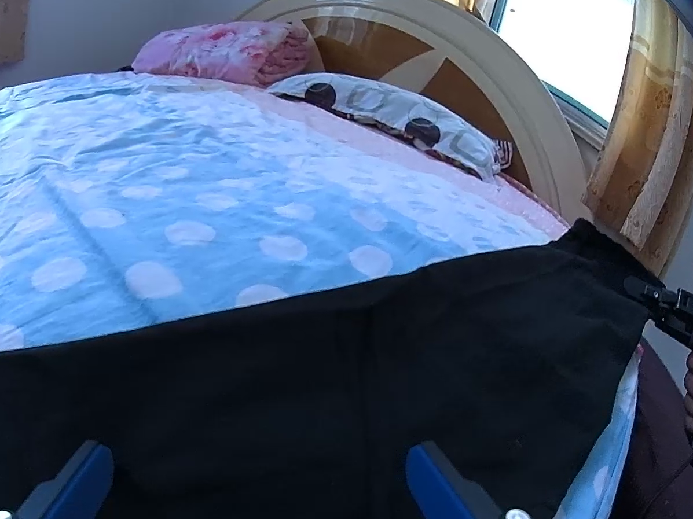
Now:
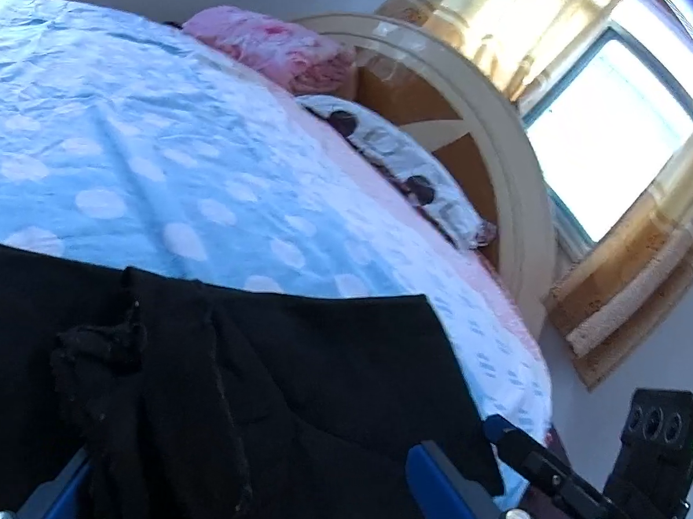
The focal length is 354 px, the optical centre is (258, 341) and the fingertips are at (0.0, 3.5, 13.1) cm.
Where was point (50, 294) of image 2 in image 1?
[7, 394]
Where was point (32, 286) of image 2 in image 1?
out of view
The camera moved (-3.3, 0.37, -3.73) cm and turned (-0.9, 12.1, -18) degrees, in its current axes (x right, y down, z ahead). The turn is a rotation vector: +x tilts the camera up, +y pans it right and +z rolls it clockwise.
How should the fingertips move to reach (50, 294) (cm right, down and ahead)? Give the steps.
Match in image 1: (7, 394)
Lens distortion: too large to triangulate
Depth by eye: about 12.1 cm
Right of the camera: about -8.2 cm
Down from the camera: about -1.8 cm
Offset = (right, down, depth) - fingertips = (-8.2, -1.8, 12.1) - (0.0, 3.5, 13.1) = (-8.2, -5.3, -1.0) cm
Between the fingers? no
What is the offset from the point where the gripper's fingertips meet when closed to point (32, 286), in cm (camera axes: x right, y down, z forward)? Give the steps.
Match in image 1: out of view, so can't triangulate
Depth by eye: about 11.8 cm
Right of the camera: about -8.9 cm
Down from the camera: about -2.2 cm
Offset = (right, down, depth) - fingertips = (-8.9, -2.2, 11.8) - (0.0, 3.5, 13.1) = (-8.9, -5.7, -1.3) cm
Between the fingers? no
